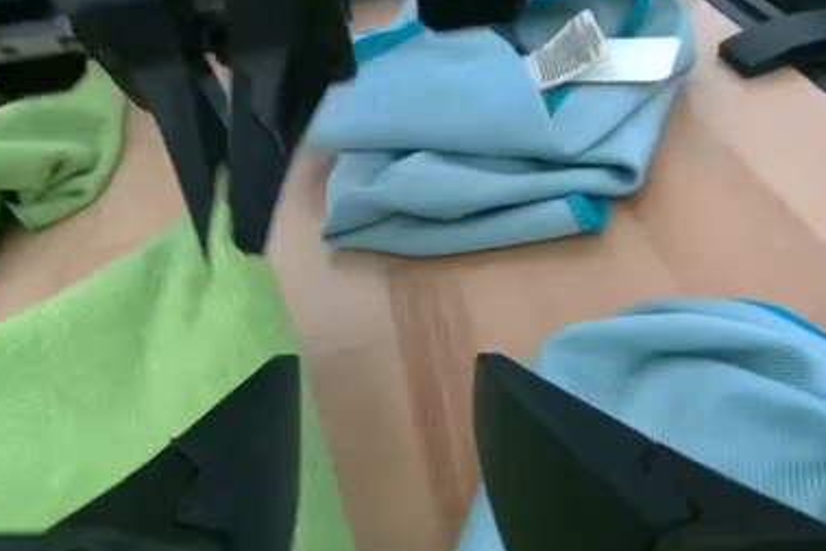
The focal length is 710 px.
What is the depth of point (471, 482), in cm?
20.2
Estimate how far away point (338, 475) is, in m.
0.22
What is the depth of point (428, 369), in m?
0.24
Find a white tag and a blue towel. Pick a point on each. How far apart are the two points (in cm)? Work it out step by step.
White tag: pixel (641, 57), depth ≈ 28.7 cm
Blue towel: pixel (482, 164), depth ≈ 27.7 cm
Difference across the image ≈ 8.2 cm
Depth difference = 28.7 - 27.7 = 1.0 cm
Straight-line distance = √(difference across the image² + depth difference²) = √(8.2² + 1.0²) = 8.3 cm
